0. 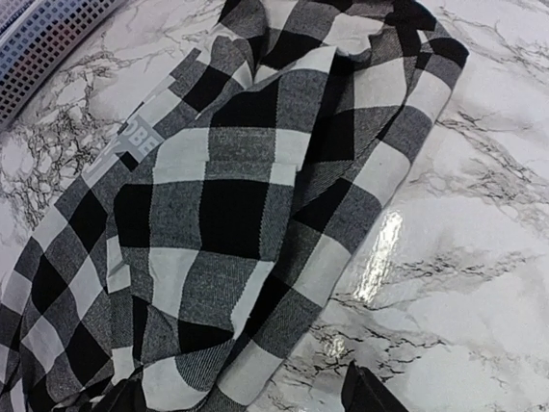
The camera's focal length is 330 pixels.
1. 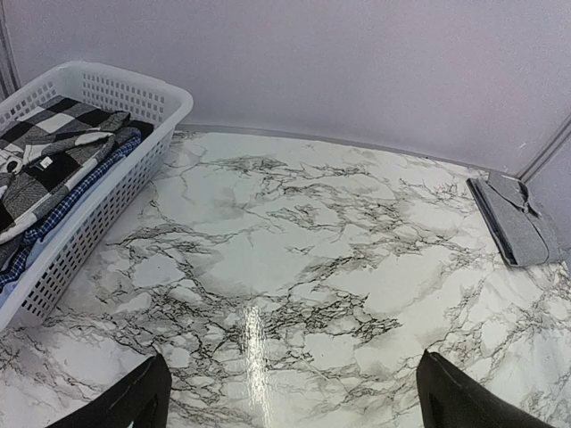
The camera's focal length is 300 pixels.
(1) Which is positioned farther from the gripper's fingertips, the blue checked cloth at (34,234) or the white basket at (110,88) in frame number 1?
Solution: the white basket
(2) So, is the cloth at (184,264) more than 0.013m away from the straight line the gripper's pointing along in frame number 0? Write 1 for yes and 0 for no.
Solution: 1
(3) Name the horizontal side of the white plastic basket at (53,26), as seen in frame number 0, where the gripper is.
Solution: right
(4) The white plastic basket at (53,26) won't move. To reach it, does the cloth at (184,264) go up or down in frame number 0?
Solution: up
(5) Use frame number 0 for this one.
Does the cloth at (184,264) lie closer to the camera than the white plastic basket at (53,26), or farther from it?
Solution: closer
